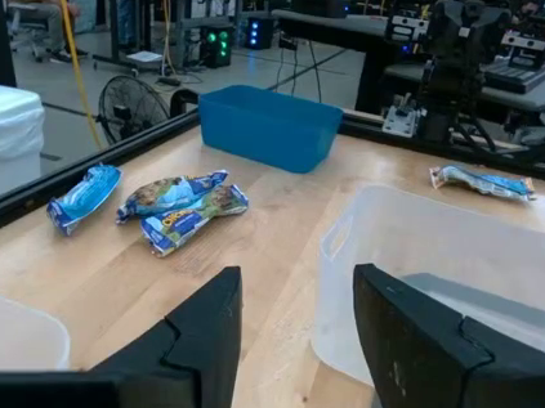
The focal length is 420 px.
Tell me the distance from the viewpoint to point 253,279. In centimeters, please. Around 35 centimeters.
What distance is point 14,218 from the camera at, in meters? Around 0.38 meters.
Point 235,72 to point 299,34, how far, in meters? Around 3.33 meters.
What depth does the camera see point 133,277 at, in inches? Around 13 inches.
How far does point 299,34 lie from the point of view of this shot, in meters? Around 1.22 meters.
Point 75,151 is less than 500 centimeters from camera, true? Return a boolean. True
